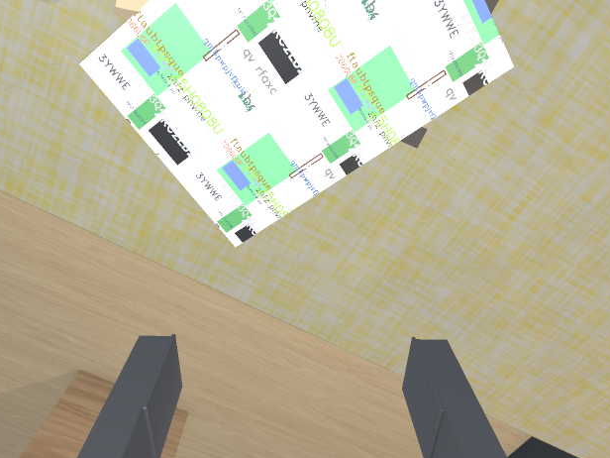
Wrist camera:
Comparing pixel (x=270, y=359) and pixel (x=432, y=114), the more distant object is pixel (x=270, y=359).
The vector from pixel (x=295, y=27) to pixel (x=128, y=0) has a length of 13.4 centimeters.
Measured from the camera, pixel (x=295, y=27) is 32.0 centimeters away.
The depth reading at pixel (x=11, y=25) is 31.8 centimeters.
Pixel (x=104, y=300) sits 124.2 centimeters from the camera.
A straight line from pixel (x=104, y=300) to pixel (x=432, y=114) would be 120.8 centimeters long.
